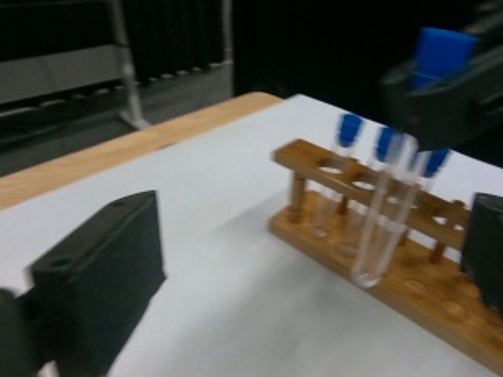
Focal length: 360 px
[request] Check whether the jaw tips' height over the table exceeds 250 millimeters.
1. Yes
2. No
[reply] 2
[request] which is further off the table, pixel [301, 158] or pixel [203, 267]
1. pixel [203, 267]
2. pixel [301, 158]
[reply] 2
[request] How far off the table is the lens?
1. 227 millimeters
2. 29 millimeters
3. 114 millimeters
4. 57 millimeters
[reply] 1
